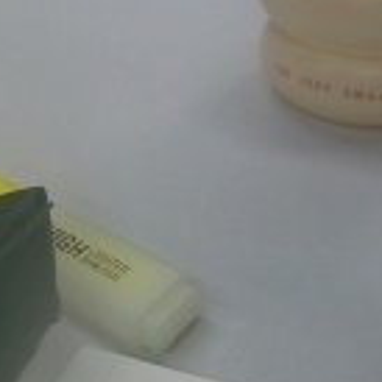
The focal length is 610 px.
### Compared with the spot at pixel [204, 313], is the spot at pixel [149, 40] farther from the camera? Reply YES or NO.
YES

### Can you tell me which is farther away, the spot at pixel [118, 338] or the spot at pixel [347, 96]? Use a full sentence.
Of the spot at pixel [118, 338] and the spot at pixel [347, 96], the more remote from the camera is the spot at pixel [347, 96].

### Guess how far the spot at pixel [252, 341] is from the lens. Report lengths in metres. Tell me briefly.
The depth of the spot at pixel [252, 341] is 0.175 metres.

